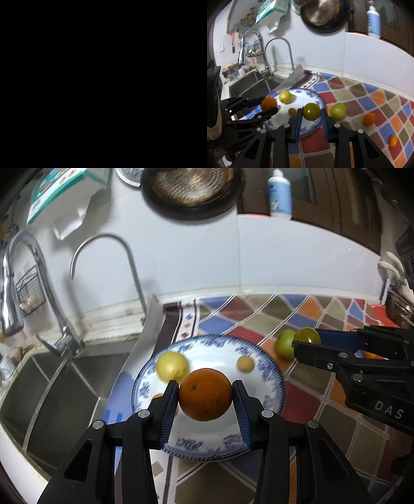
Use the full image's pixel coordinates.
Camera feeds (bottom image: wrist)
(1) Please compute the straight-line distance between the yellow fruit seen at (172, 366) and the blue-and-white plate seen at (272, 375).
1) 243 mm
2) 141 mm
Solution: 2) 141 mm
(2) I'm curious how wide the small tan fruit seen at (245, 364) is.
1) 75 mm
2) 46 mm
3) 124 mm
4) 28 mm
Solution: 4) 28 mm
